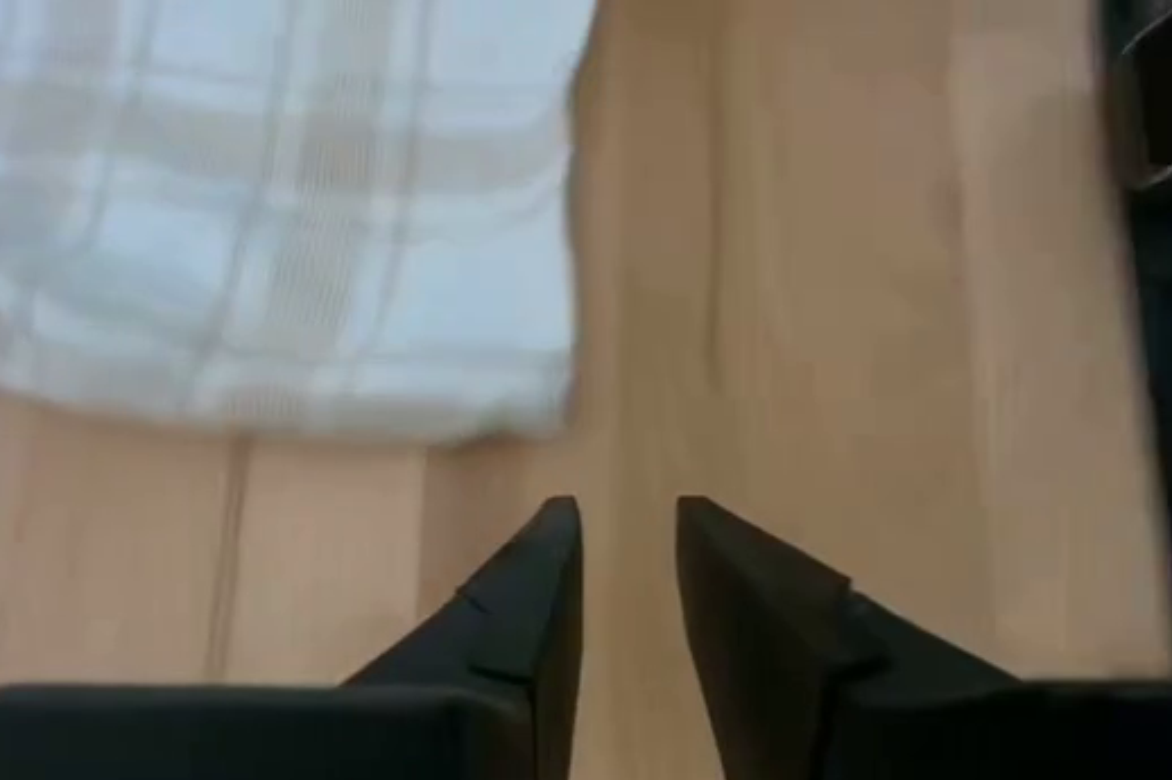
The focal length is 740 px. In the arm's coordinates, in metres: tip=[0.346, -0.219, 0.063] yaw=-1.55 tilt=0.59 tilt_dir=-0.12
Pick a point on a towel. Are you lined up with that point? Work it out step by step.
Towel: at (197, 206)
Going straight down, the gripper lands at: (577, 558)
Offset right in the picture ~ -0.092 m
Offset up in the picture ~ 0.085 m
Picture right, in the arm's axes = (cos(yaw), sin(yaw)) = (cos(-1.55), sin(-1.55)) = (0.021, -1.000)
Picture up, in the arm's axes = (-sin(yaw), cos(yaw)) = (1.000, 0.021)
Move = offset right * picture right + offset up * picture up = -0.092 * (0.021, -1.000) + 0.085 * (1.000, 0.021) = (0.083, 0.094) m
Target = tip + move = (0.346, -0.219) + (0.083, 0.094) = (0.429, -0.125) m
Distance to move = sqrt(0.083**2 + 0.094**2) = 0.125 m
Lined up (within 0.02 m)? 0.125 >= 0.02, so no
